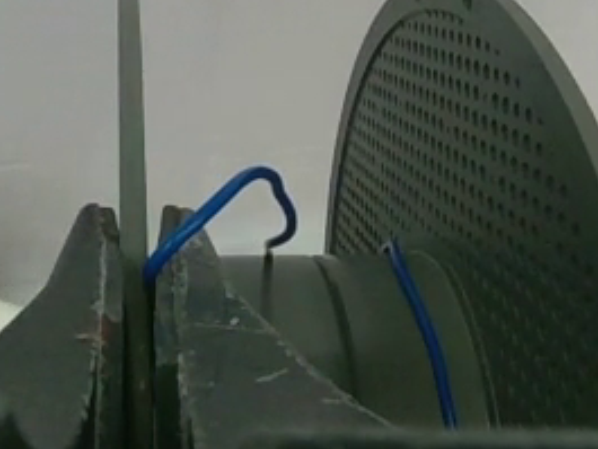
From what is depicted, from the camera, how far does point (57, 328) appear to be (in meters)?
0.094

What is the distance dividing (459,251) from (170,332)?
0.115 meters

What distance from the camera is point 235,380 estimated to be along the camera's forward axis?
0.084 meters

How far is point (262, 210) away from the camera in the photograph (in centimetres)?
62.2

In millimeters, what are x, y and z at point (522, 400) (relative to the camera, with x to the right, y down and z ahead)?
(38, 30, 182)

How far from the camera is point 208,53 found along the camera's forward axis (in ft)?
1.666

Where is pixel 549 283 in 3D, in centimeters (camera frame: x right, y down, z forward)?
(4.1, 0.9, 17.2)

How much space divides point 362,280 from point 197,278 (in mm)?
102

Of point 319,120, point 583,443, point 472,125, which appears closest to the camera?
point 583,443

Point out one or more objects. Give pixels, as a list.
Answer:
- cable (222, 199)

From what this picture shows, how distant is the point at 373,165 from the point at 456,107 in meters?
0.045

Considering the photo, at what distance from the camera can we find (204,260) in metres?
0.119

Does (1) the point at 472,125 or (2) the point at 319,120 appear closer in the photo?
(1) the point at 472,125

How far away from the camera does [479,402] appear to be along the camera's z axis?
19.1 cm

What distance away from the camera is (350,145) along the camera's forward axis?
256 mm

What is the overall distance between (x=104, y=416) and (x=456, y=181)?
0.453 feet

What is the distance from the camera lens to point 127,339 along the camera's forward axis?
0.096 m

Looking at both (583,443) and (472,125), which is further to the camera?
(472,125)
